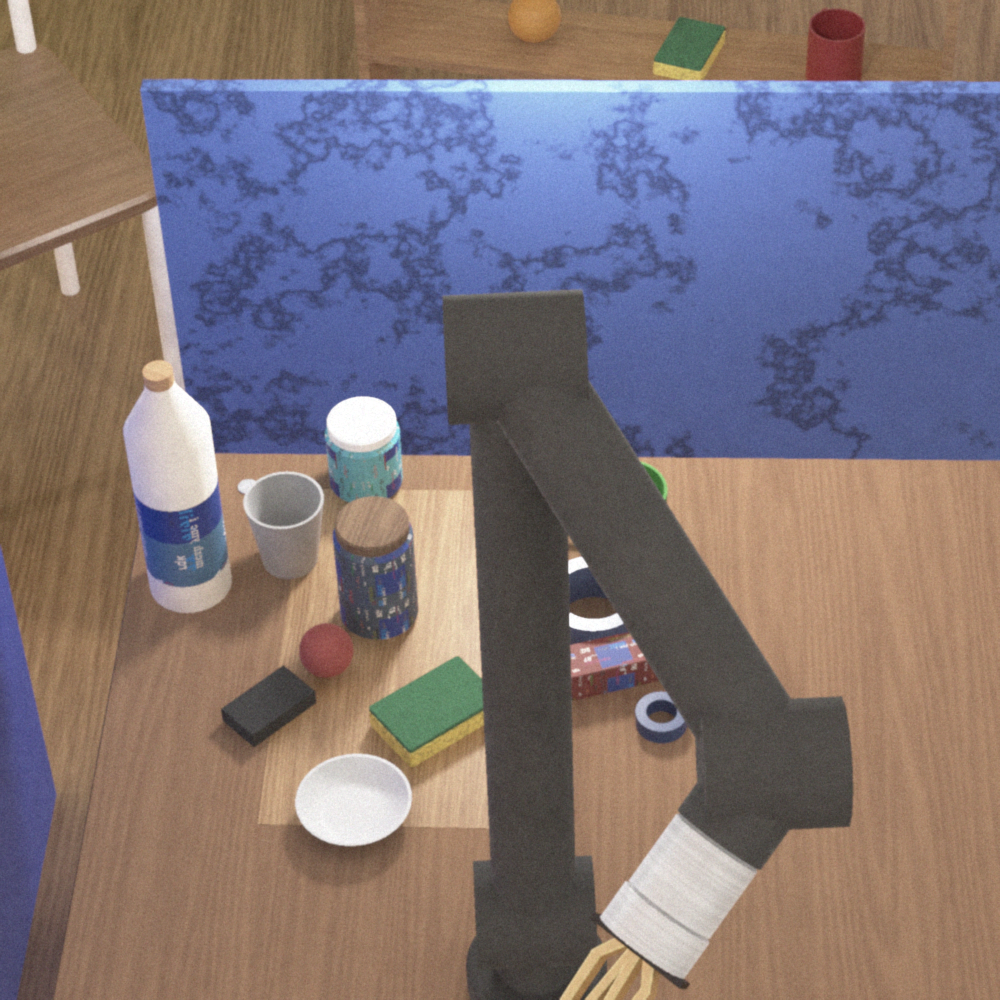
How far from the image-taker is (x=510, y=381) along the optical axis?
2.115 meters

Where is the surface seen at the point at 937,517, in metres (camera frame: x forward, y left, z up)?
(3.031, -0.478, -0.019)

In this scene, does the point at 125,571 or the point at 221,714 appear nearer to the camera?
the point at 221,714

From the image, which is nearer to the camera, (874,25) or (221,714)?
(221,714)

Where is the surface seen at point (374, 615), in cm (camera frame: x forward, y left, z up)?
(289.3, 13.1, -12.0)

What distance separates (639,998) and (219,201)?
139.3 cm

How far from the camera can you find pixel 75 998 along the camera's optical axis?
262.0 centimetres

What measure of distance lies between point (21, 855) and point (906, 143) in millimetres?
1368

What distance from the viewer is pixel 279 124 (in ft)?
10.235

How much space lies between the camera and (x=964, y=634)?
9.550ft

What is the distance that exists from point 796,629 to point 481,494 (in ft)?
2.603

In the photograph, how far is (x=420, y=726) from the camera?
2804 mm

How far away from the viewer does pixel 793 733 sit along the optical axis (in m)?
2.063

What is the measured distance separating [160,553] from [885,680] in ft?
2.513

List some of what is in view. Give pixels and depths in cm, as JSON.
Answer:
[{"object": "bowl", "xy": [353, 799], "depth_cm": 277.3}]

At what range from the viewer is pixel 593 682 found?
9.345 feet

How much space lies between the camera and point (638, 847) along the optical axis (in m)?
2.727

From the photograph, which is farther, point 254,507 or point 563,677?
point 254,507
